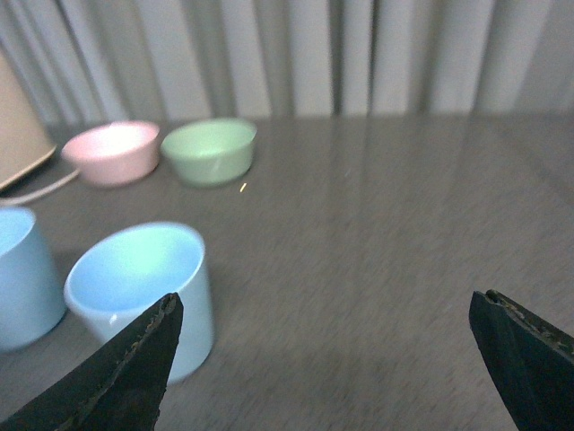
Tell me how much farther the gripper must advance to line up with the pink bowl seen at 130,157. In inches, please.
14.1 inches
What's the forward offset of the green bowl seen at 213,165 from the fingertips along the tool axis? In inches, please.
13.2 inches
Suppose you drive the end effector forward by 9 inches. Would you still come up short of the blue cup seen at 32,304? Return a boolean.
false
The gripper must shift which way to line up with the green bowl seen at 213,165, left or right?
left
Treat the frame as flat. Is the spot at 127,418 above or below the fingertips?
below
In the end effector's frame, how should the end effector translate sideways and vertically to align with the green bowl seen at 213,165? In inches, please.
left by 3.9 inches / down by 3.6 inches
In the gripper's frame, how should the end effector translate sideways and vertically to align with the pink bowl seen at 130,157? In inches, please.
left by 8.3 inches / down by 3.5 inches
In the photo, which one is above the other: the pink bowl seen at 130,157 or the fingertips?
the pink bowl seen at 130,157
